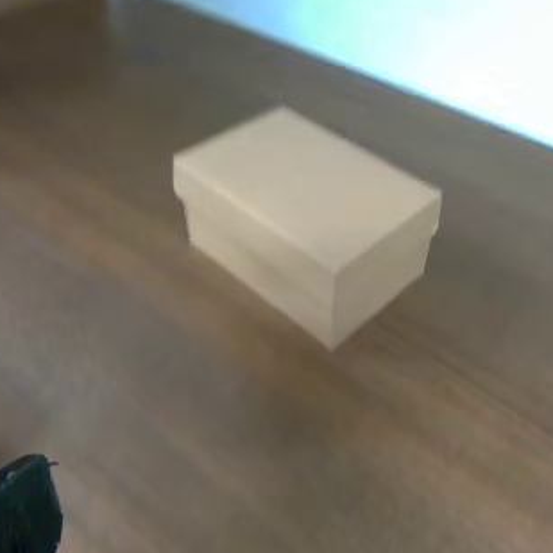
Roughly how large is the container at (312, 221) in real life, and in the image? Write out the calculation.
Physical size ≈ 22.3 cm
Edges: (210, 139), (405, 285)
Apparent size = √((405 − 210)² + (285 − 139)²) = 244 px
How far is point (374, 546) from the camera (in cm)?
38.8
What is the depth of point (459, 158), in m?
0.729
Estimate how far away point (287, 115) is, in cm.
57.7
